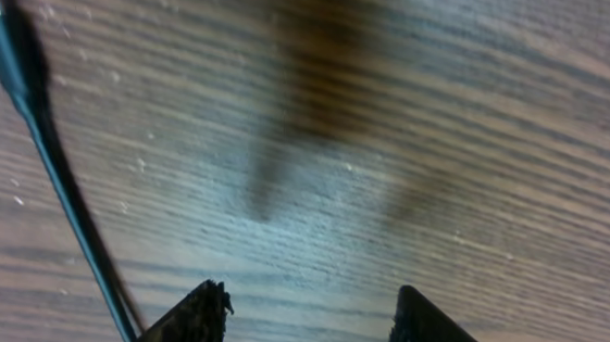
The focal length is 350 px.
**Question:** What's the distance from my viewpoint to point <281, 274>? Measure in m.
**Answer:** 0.127 m

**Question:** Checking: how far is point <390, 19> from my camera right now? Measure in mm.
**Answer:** 88 mm

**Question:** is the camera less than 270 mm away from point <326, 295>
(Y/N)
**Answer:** Y

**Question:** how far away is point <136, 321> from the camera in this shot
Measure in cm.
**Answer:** 14.3 cm

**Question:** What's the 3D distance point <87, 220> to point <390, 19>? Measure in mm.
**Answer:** 116 mm

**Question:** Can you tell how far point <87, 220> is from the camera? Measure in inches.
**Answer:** 4.8 in

